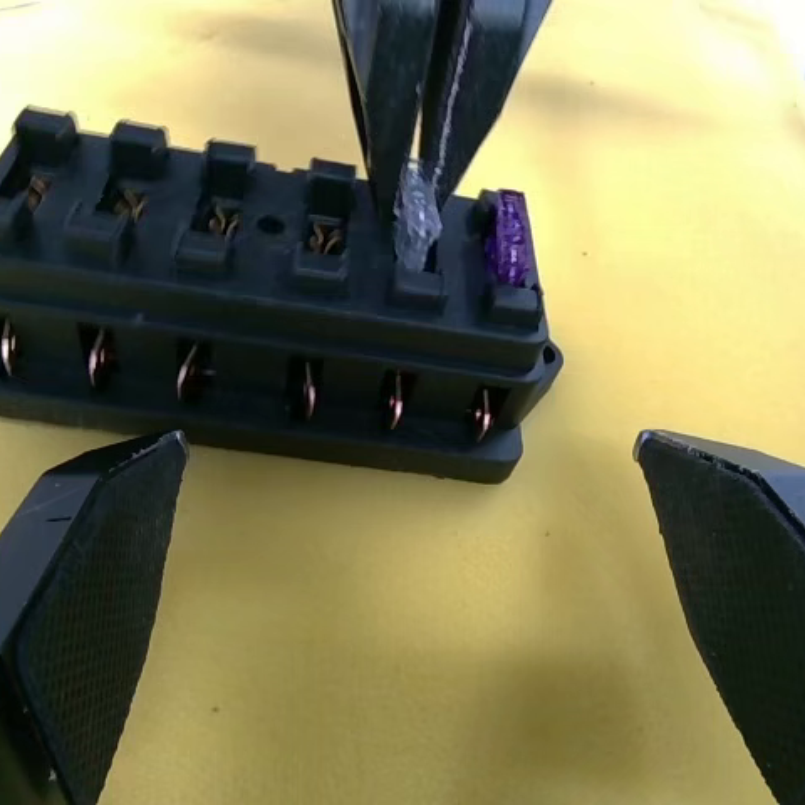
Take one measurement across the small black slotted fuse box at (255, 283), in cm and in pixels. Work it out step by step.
True size: about 4.8 cm
Endpoints: (233, 446), (272, 167)
Size in the image = sqrt((272 - 233)^2 + (446 - 167)^2) = 282 px
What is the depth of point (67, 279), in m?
0.094
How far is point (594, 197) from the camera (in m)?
0.165
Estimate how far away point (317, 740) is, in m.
0.087
